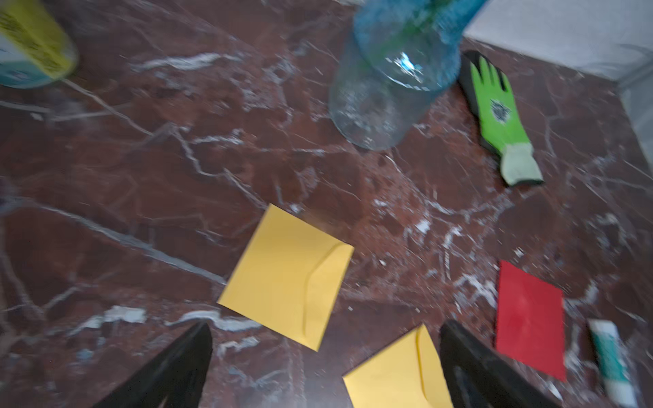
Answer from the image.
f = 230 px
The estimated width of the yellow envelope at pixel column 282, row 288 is 0.110 m.
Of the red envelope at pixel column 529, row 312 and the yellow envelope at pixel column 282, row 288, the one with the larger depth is the red envelope.
